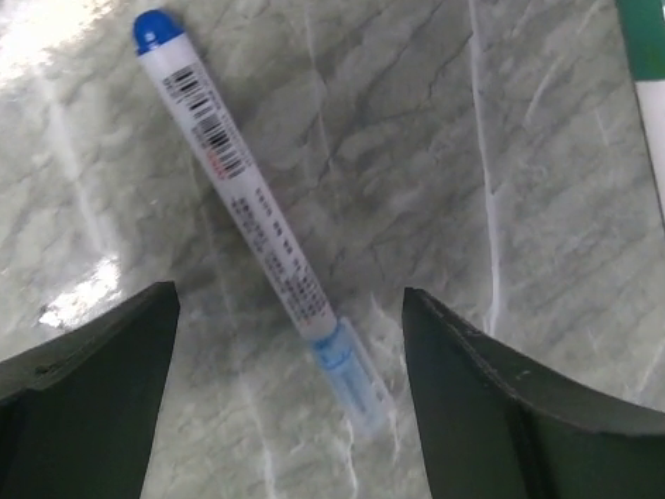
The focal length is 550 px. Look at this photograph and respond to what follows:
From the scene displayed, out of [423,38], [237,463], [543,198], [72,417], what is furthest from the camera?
[237,463]

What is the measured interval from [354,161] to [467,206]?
3.6 cm

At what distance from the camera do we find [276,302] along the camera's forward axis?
0.161 meters

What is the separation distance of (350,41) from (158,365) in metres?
0.091

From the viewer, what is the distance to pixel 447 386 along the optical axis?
4.10 inches

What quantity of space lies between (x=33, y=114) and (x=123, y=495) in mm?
88

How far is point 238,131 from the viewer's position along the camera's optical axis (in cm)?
13.2

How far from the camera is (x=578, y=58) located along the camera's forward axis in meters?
0.143

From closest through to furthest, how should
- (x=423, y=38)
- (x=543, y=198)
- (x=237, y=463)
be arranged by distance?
(x=423, y=38), (x=543, y=198), (x=237, y=463)

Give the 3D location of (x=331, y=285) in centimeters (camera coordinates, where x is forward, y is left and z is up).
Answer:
(16.1, 0.0, -1.0)

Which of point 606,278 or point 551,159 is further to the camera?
point 606,278

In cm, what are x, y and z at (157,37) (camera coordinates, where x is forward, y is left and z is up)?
(11.6, 3.8, 4.6)

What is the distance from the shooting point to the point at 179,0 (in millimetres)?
122

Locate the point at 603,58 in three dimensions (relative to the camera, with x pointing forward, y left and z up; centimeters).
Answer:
(14.3, -7.0, 5.0)

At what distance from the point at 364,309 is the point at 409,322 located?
0.086 ft

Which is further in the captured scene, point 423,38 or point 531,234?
point 531,234

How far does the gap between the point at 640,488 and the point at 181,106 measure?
0.109m

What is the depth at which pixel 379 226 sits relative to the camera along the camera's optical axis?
6.10 inches

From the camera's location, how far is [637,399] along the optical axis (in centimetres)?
20.1

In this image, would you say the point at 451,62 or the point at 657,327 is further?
the point at 657,327

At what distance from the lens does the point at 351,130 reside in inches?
5.58

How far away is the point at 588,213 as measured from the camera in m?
0.164

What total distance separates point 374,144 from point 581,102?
57 millimetres
